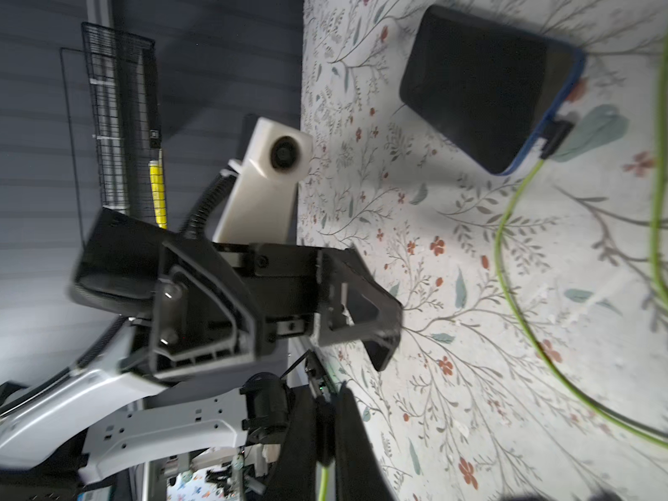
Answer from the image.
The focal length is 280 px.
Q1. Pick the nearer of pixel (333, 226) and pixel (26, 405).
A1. Pixel (26, 405).

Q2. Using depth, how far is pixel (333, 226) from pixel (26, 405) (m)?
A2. 0.389 m.

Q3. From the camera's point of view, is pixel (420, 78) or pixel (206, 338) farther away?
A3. Pixel (420, 78).

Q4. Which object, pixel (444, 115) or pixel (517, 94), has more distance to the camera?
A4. Pixel (444, 115).

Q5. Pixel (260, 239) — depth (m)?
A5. 0.180 m.

